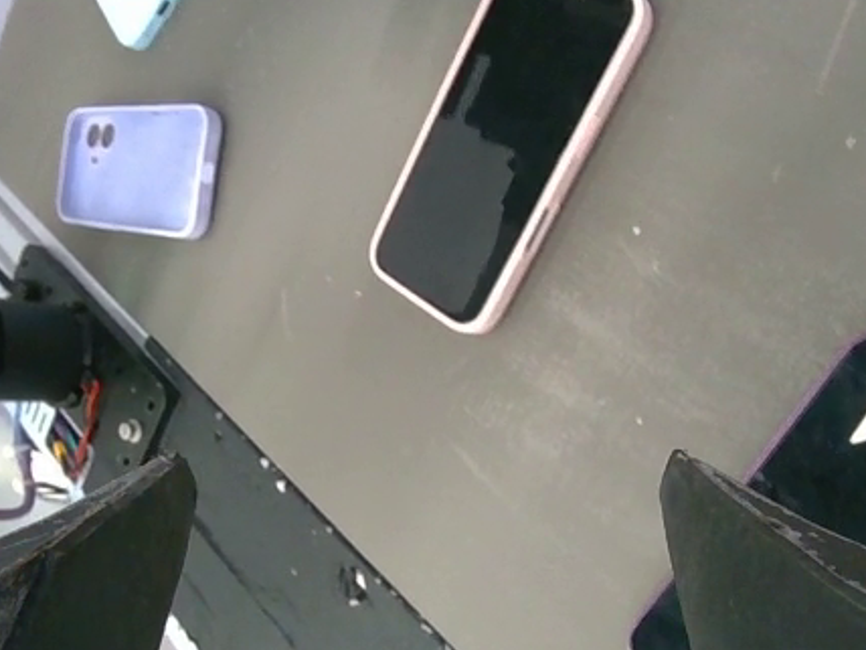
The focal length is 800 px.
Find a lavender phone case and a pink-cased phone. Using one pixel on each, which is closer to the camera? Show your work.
Lavender phone case: at (138, 165), depth ≈ 48.8 cm
Pink-cased phone: at (624, 59), depth ≈ 30.0 cm
Depths: 30.0 < 48.8
Closer to the camera: pink-cased phone
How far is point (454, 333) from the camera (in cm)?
35.3
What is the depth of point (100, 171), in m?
0.514
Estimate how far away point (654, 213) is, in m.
0.303
